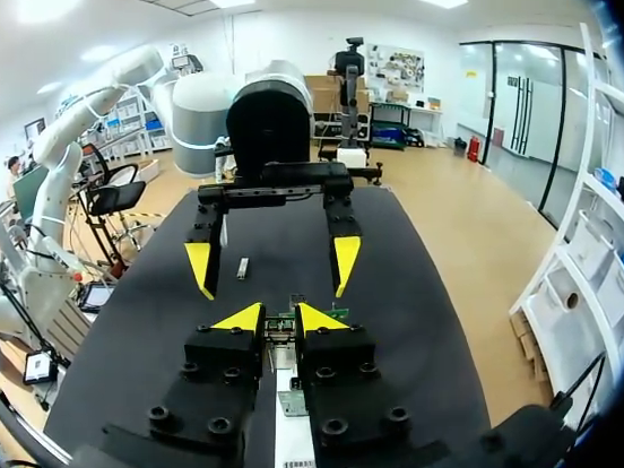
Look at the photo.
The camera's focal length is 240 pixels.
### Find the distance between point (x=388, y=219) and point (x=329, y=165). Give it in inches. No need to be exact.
Estimated: 17 inches.

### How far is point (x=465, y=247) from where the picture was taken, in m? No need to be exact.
Somewhere near 1.62 meters.

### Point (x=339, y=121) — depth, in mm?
About 2970 millimeters.

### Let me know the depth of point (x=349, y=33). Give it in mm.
I'd say 2688 millimeters.

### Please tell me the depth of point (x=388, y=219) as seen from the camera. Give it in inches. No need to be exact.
The camera is 24 inches from point (x=388, y=219).

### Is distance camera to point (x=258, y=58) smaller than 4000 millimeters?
yes

